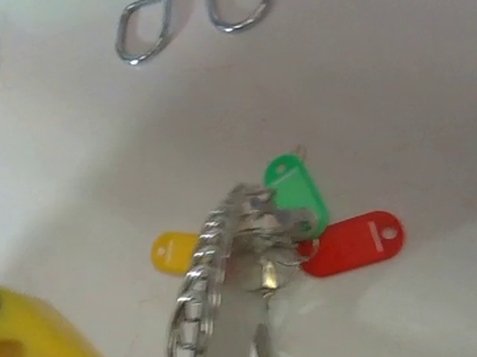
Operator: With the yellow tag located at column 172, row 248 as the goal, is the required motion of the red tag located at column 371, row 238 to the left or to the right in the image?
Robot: left
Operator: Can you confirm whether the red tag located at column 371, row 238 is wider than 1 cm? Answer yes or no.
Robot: Yes.
